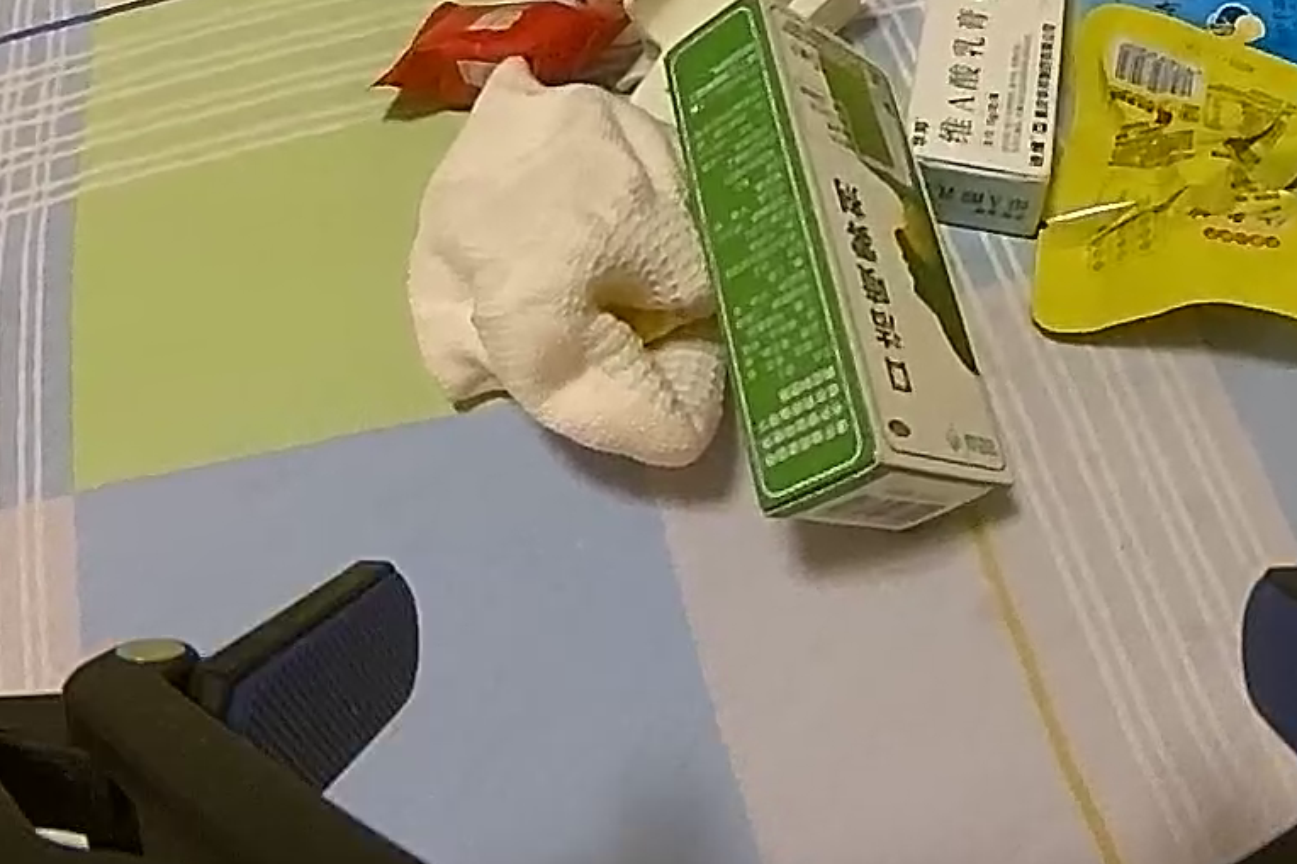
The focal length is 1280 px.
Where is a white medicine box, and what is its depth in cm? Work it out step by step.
Pixel: (999, 44)
Opposite edges: (921, 40), (1061, 52)
Apparent size = √((1061 − 921)² + (52 − 40)²) = 141 px
Actual size ≈ 4.3 cm
Depth = focal length × actual size / apparent size = 1280 × 4.3 / 141 = 39.0 cm
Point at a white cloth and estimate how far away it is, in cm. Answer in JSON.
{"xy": [562, 263], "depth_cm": 28.9}
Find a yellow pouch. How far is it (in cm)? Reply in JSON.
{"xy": [1185, 180], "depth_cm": 35.8}
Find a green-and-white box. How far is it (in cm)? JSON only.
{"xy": [825, 282], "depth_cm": 28.6}
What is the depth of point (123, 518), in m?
0.298
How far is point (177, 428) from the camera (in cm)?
31.4
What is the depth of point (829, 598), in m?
0.309
